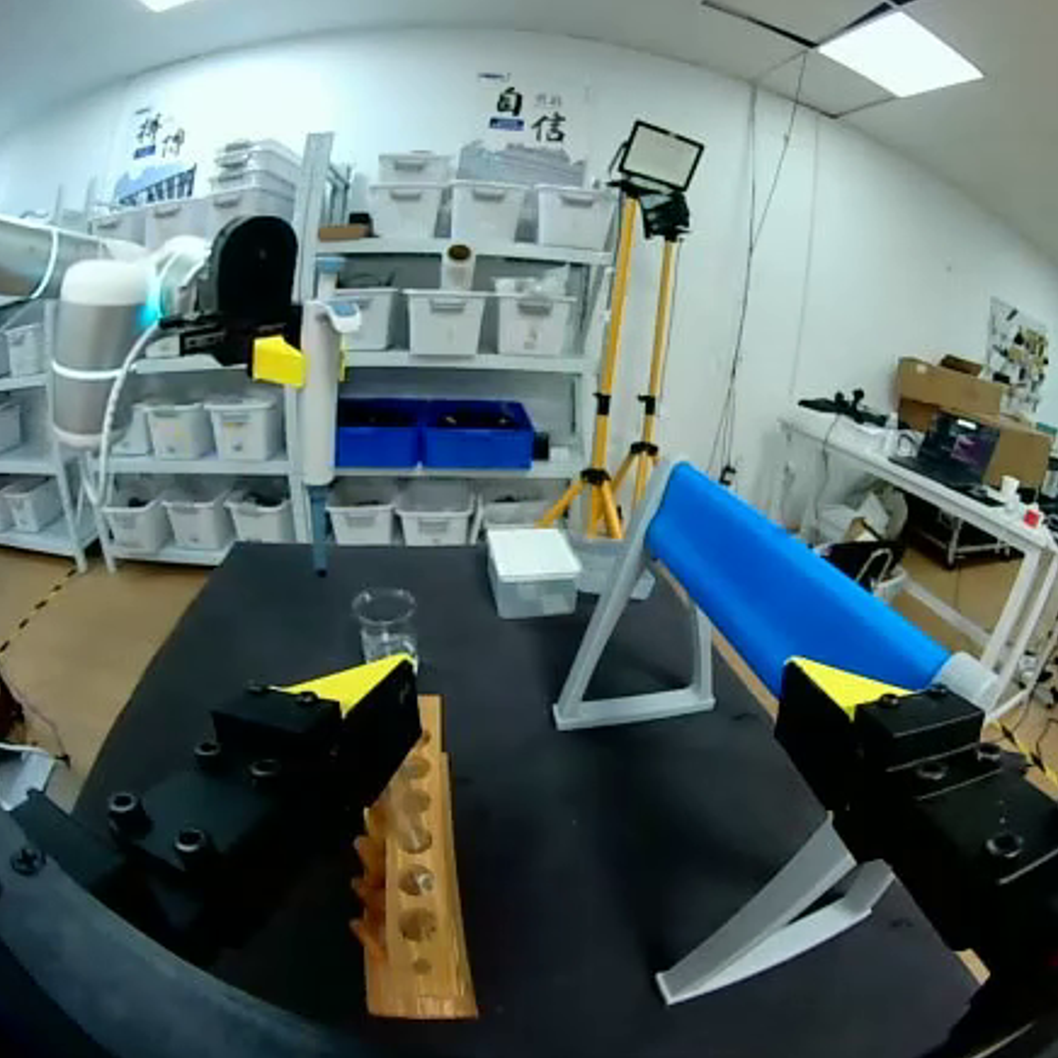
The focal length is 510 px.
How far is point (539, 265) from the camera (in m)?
1.997
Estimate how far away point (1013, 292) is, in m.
3.028
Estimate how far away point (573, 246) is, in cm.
174.6
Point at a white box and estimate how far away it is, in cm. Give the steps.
Pixel: (535, 571)
Endpoints: (488, 573), (578, 573)
Size in pixels = 578 - 488 = 90 px
Physical size: about 11.0 cm
Depth = focal length * physical size / size in pixels = 510 * 11.0 / 90 = 62.3 cm
